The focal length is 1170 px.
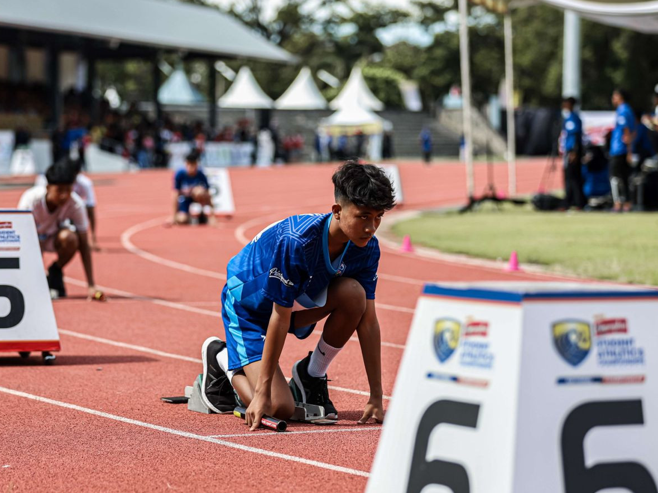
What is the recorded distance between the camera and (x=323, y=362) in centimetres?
614

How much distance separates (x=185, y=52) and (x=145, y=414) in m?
41.9

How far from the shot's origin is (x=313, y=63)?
7813 centimetres

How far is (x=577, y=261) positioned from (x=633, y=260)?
2.01ft

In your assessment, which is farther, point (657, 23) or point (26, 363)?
point (657, 23)

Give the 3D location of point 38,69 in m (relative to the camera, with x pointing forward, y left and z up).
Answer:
(47.83, 11.90, 7.27)

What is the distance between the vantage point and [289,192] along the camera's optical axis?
31.6 m

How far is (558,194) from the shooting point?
2576 cm

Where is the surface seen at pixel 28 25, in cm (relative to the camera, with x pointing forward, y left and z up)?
(3660, 944, 695)

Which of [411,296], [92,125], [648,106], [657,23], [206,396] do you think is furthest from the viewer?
[648,106]

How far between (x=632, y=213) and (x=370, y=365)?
50.7 feet

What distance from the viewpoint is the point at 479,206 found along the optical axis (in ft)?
76.1

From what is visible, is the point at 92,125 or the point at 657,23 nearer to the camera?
the point at 657,23

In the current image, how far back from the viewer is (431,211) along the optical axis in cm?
2359

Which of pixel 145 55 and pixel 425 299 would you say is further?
pixel 145 55

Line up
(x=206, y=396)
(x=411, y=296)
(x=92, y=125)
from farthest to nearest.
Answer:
1. (x=92, y=125)
2. (x=411, y=296)
3. (x=206, y=396)

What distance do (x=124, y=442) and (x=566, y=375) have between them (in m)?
2.92

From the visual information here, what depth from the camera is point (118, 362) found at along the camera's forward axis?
26.5ft

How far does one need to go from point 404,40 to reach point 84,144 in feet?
148

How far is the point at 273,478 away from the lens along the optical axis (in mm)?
4908

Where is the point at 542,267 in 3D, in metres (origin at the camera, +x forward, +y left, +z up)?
(13.70, -2.48, -0.24)

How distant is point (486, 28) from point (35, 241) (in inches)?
2666

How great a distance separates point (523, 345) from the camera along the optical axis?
3.17m
